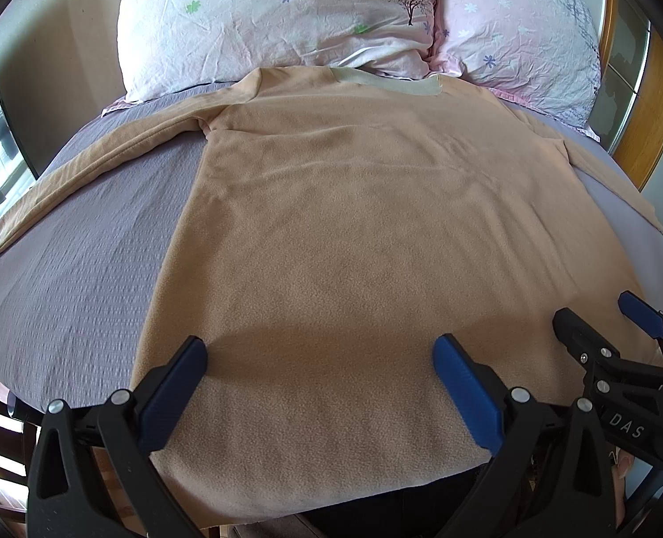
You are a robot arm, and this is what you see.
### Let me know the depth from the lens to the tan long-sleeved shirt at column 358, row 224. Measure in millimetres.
139 mm.

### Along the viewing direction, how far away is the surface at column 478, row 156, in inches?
7.7 in.

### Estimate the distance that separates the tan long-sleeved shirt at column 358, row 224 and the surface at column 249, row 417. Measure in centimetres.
10.4 cm.

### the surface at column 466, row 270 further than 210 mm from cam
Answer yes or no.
No.

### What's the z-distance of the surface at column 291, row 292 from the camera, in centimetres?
11.5 cm.

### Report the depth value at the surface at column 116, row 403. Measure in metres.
0.051 m.

